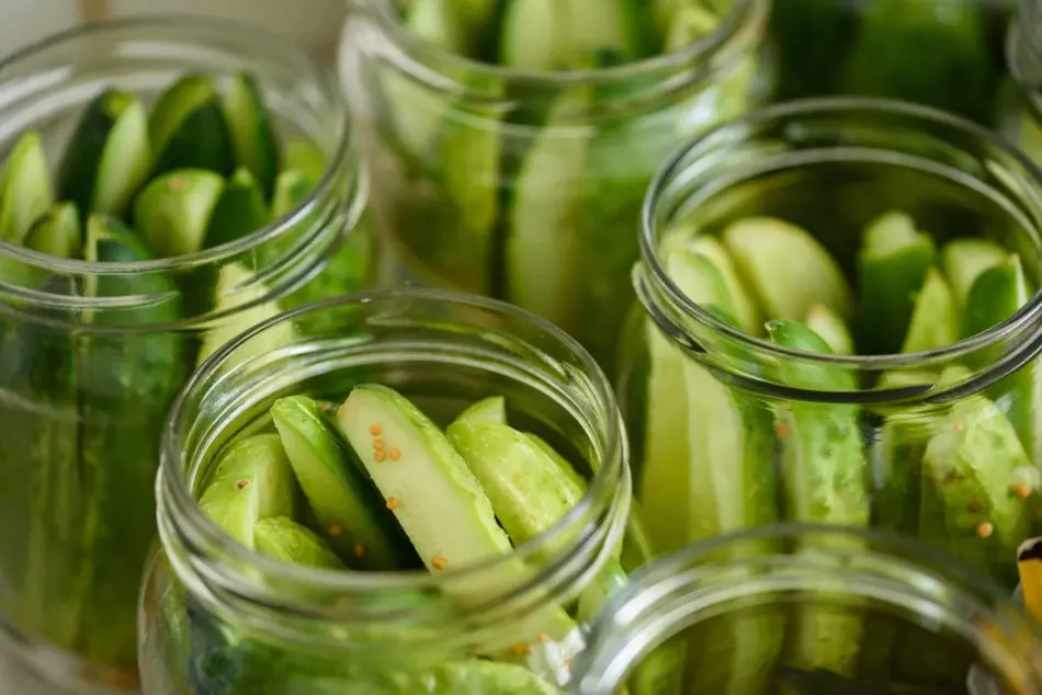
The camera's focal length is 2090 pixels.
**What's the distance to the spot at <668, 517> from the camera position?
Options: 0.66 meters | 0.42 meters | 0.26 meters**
0.42 meters

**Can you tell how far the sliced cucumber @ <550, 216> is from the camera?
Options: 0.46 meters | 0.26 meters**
0.46 meters

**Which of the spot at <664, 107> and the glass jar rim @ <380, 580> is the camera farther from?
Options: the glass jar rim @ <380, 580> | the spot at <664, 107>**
the spot at <664, 107>

